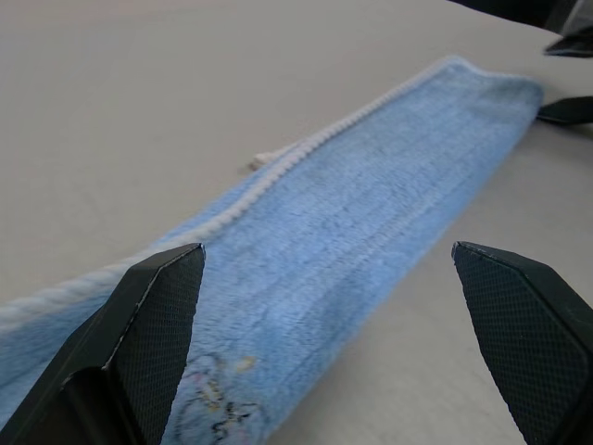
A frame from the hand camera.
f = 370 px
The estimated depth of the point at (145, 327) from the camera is 7 centimeters.
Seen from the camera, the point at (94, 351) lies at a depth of 6 centimeters.
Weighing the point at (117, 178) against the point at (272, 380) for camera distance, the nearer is the point at (272, 380).
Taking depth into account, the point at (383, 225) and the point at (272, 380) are 10 centimeters apart.
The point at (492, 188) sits 22 centimeters from the camera.
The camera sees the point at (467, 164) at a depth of 23 centimeters.
